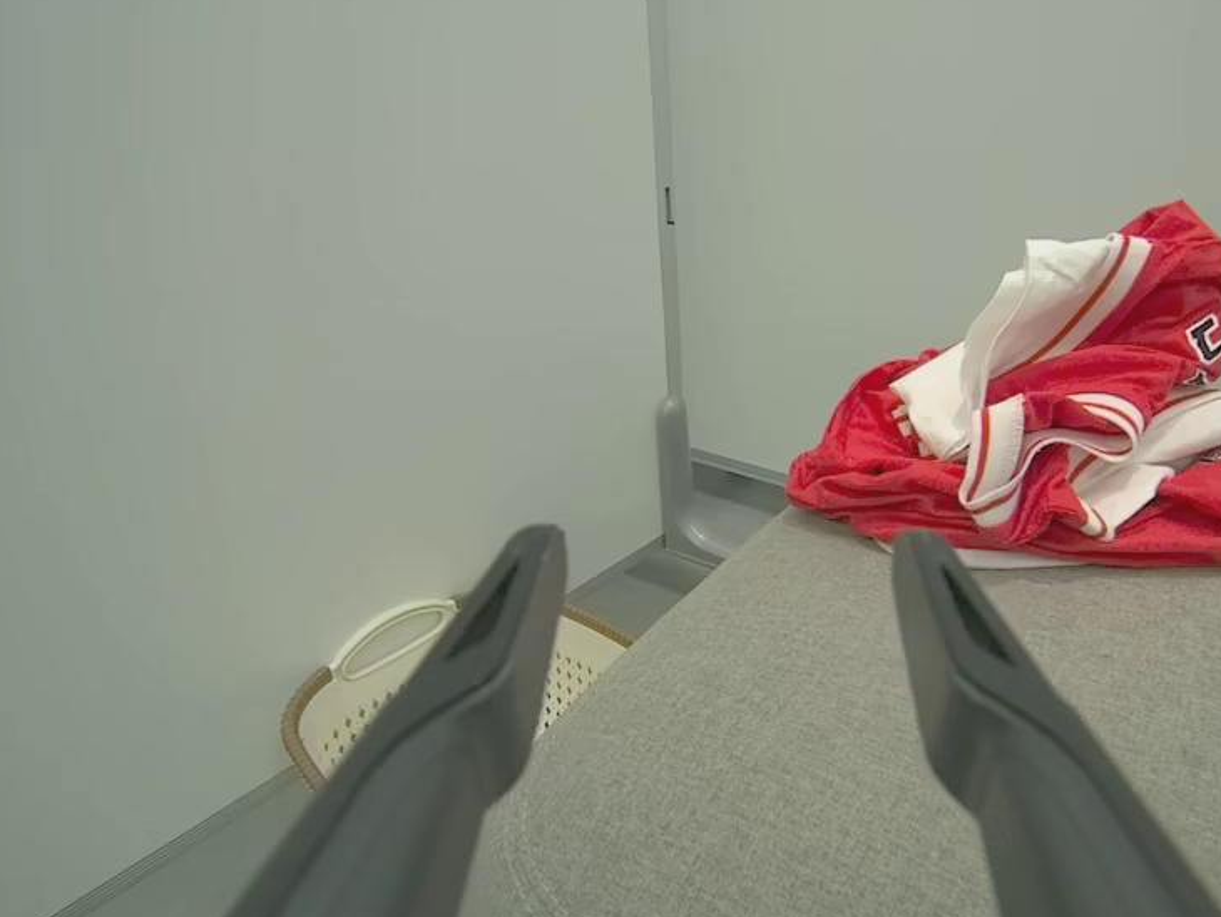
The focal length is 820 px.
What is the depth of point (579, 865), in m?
0.28
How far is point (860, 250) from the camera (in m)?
0.91
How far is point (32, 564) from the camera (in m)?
0.47
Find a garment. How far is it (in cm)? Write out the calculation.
Pixel: (1057, 442)
Endpoints: (1075, 241), (1075, 559)
Size in pixels = 559 - 241 = 318 px
True size ~ 14.9 cm
Depth = focal length * true size / size in pixels = 820 * 14.9 / 318 = 38.4 cm
